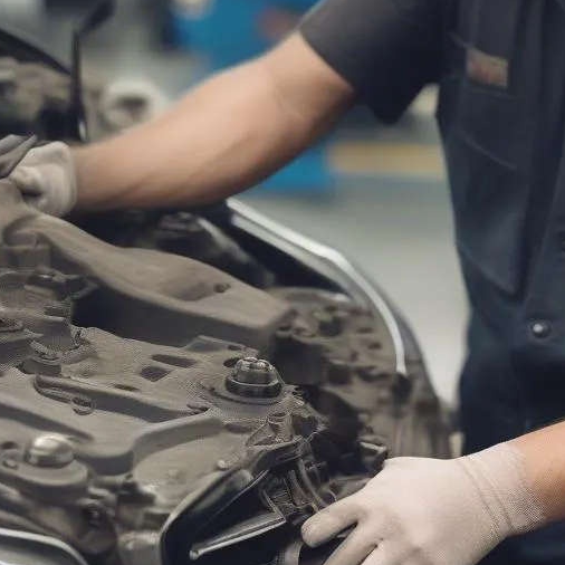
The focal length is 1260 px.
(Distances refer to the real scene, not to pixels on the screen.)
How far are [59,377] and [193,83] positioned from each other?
14.2ft

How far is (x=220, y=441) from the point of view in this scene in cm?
108

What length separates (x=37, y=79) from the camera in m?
1.85

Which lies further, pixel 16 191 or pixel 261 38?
pixel 261 38

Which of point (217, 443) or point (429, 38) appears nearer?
point (217, 443)

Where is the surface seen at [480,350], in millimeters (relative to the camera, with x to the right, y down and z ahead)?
(252, 86, 1620)

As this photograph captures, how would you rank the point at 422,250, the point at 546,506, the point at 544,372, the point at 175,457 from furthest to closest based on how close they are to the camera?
1. the point at 422,250
2. the point at 544,372
3. the point at 546,506
4. the point at 175,457

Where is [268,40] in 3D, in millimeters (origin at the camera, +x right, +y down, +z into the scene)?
(-47, -818, 4259)

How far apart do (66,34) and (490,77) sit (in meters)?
0.93

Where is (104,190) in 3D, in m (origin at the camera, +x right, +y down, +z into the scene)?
(-0.23, -0.12, 1.63)

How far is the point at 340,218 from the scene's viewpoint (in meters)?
4.21

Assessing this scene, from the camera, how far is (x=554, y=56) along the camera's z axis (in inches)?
58.3

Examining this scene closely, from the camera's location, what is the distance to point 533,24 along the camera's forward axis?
4.90 feet

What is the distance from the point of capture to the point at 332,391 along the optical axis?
1.46m

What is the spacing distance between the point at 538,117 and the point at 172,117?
47 cm

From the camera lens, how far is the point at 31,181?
1509 millimetres

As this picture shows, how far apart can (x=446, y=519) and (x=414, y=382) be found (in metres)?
0.38

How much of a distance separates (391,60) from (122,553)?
88 centimetres

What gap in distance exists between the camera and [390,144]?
529 cm

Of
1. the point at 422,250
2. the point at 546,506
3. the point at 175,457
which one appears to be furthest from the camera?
the point at 422,250

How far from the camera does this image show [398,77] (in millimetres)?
1643

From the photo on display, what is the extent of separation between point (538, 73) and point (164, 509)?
2.57 ft

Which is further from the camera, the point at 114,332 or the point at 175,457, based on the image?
the point at 114,332
